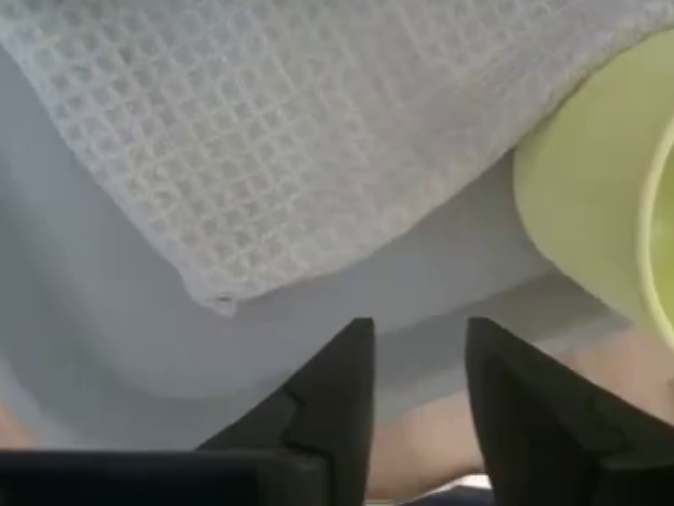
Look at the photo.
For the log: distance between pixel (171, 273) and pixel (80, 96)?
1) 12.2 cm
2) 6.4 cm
2) 6.4 cm
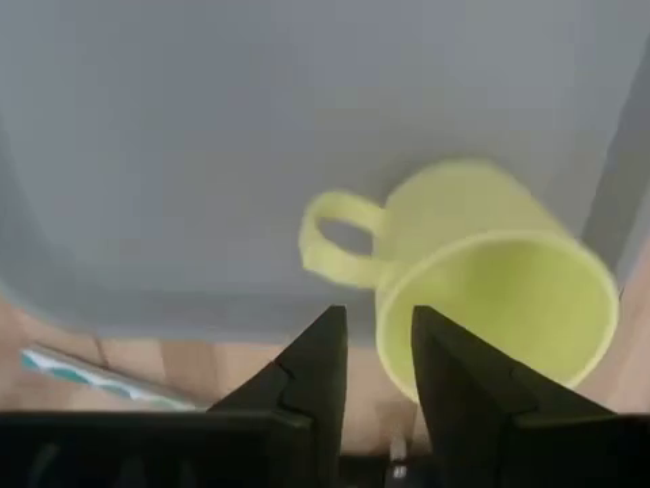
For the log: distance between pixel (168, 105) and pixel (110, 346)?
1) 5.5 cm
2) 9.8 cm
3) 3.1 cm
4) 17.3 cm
4) 17.3 cm
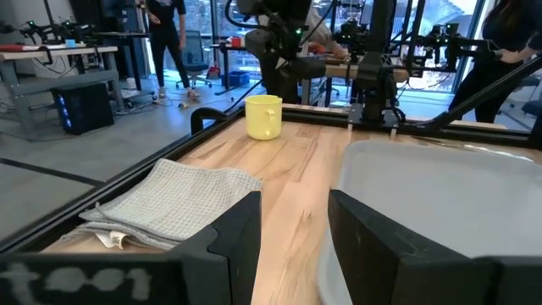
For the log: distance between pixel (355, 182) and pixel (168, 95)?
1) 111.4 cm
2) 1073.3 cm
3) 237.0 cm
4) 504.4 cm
4) 504.4 cm
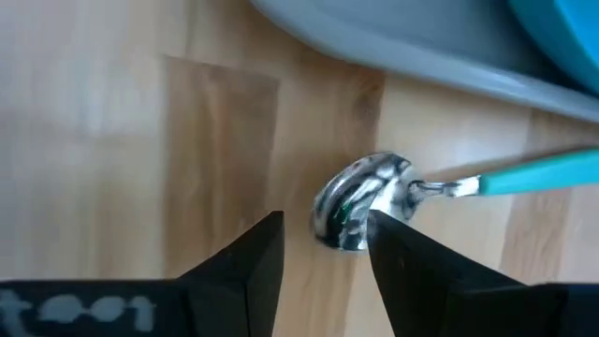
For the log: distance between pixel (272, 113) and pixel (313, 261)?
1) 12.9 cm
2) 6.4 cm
2) 6.4 cm
